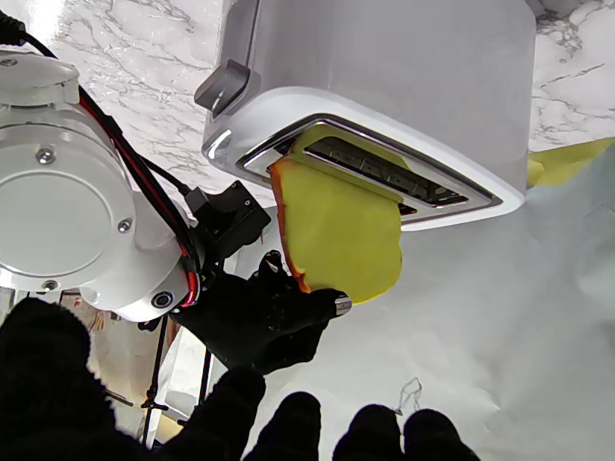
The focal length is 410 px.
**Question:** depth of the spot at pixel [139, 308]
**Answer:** About 8.9 in from the camera.

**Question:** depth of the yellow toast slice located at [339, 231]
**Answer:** About 12.7 in from the camera.

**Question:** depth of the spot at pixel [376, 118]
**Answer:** About 8.5 in from the camera.

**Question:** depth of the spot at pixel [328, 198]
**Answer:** About 12.3 in from the camera.

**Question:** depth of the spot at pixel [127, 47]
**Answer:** About 16.9 in from the camera.

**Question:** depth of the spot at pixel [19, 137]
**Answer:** About 5.8 in from the camera.

